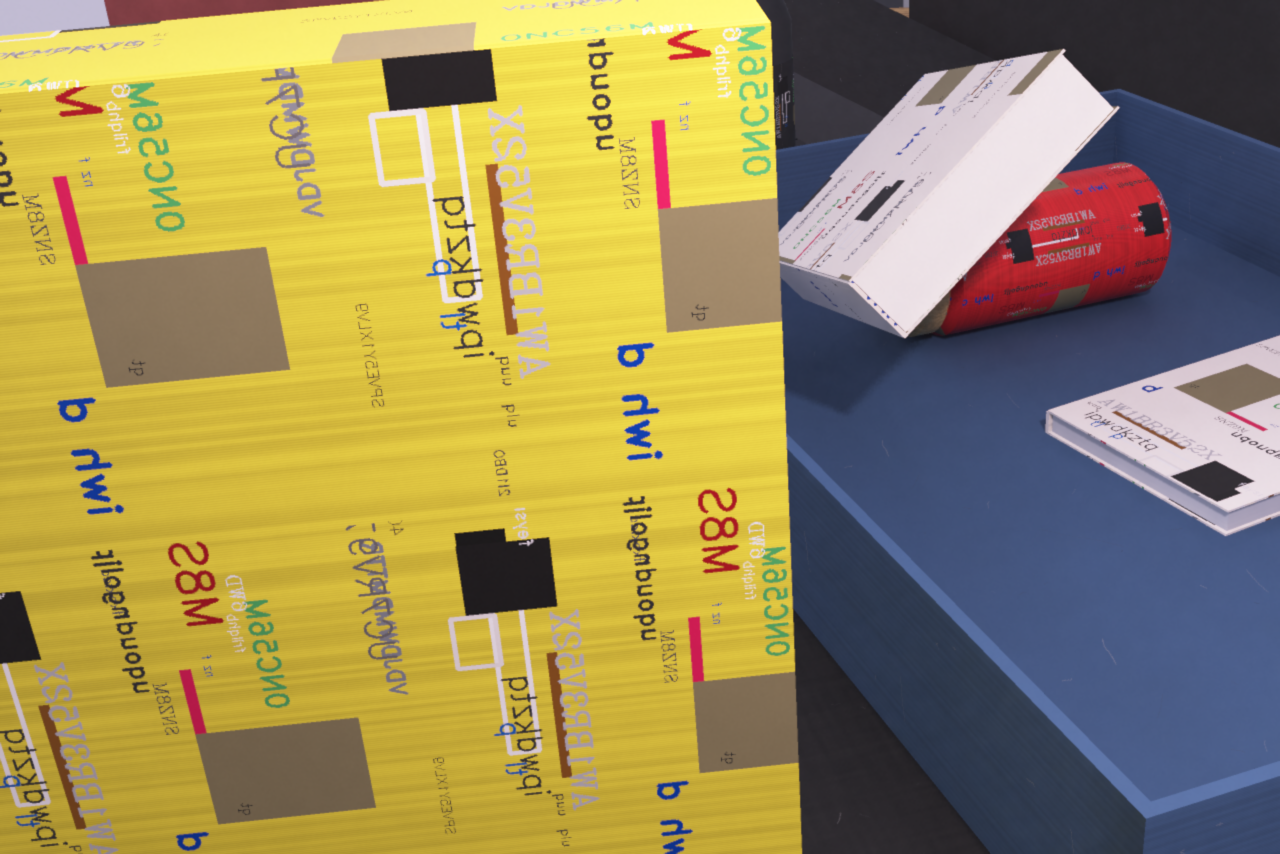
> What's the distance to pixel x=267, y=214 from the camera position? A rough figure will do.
By my estimate, pixel x=267, y=214 is 29 cm from the camera.
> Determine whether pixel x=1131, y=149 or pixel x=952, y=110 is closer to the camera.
Between pixel x=1131, y=149 and pixel x=952, y=110, the one more in the foreground is pixel x=952, y=110.
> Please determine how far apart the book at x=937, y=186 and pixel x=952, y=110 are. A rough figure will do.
Between the book at x=937, y=186 and pixel x=952, y=110, the distance is 9 cm.
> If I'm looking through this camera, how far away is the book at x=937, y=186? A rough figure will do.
The distance from the camera to the book at x=937, y=186 is 66 cm.
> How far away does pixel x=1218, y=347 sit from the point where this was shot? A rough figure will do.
Seen from the camera, pixel x=1218, y=347 lies at a depth of 83 cm.
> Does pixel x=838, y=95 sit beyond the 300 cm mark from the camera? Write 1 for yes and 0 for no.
0
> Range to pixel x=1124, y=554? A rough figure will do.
Pixel x=1124, y=554 sits 65 cm from the camera.
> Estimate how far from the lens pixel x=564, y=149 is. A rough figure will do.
From the lens, pixel x=564, y=149 is about 29 cm away.
